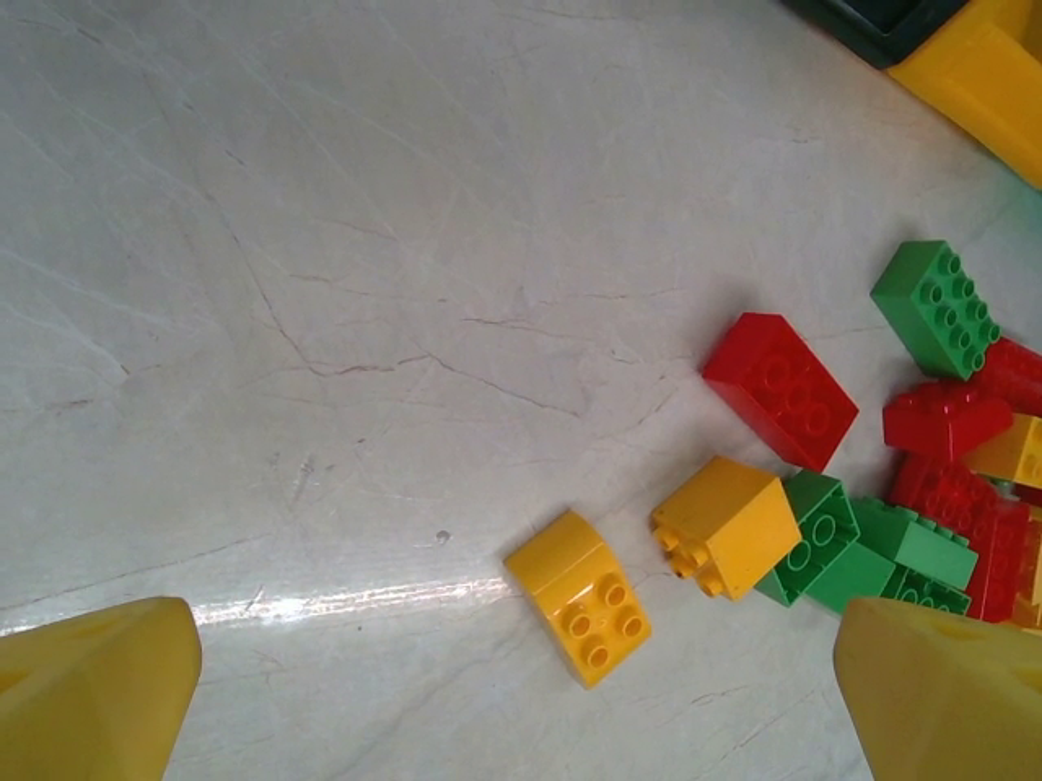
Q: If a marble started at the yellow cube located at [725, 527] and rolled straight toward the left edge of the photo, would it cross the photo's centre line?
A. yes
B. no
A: A
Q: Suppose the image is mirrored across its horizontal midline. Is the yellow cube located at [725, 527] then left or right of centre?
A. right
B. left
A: A
